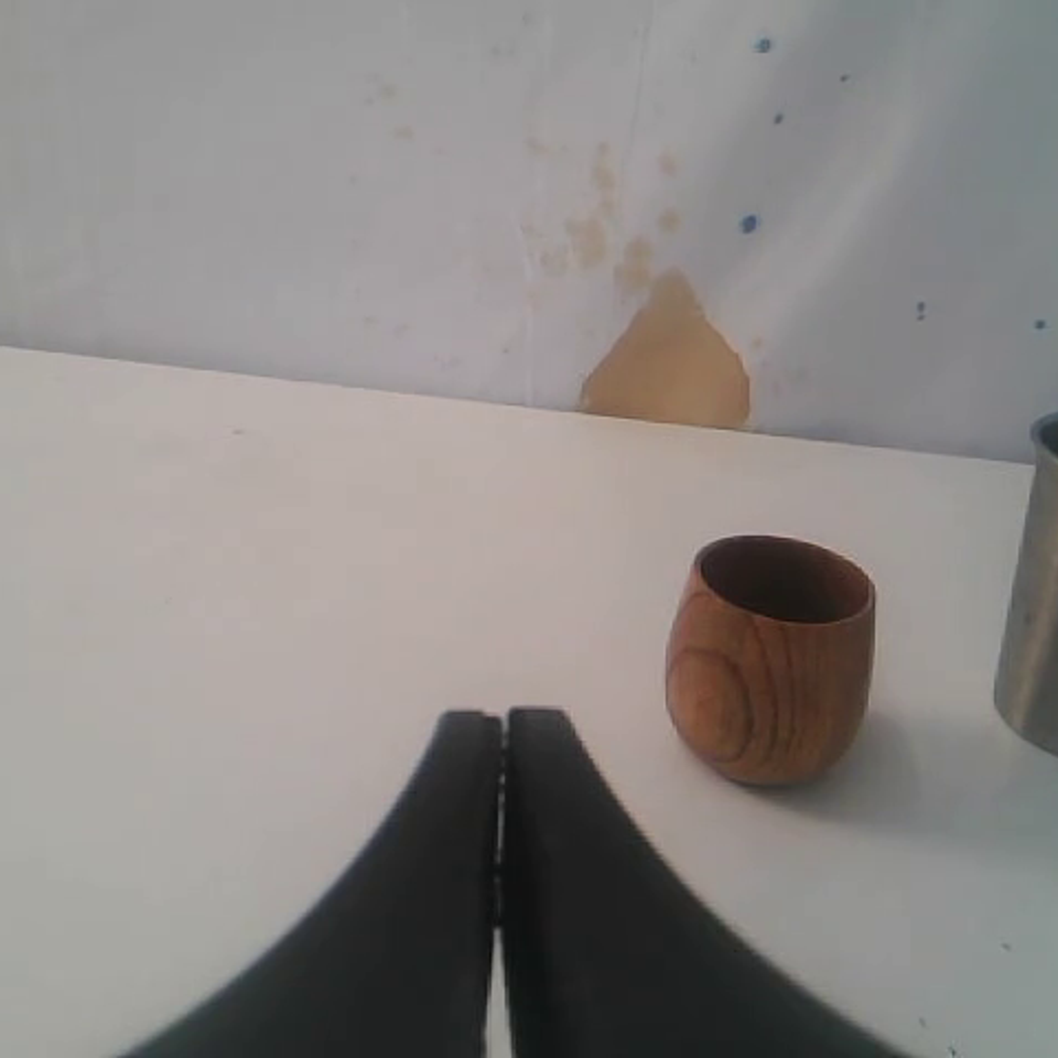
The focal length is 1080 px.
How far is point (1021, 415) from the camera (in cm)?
58.3
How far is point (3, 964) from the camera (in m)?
0.269
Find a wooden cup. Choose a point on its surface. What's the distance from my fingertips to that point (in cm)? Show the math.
Where the fingertips would meet: pixel (498, 769), depth ≈ 12.0 cm
Wooden cup: pixel (774, 627), depth ≈ 30.4 cm
Forward = object depth - fingertip depth = 30.4 - 12.0 = 18.4 cm
Right of the fingertips ≈ 8.0 cm
Down from the fingertips ≈ 0.9 cm
Total distance = sqrt(forward^2 + right^2 + down^2) = sqrt(18.4^2 + 8.0^2 + 0.9^2) = 20.1 cm
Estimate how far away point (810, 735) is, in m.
0.315
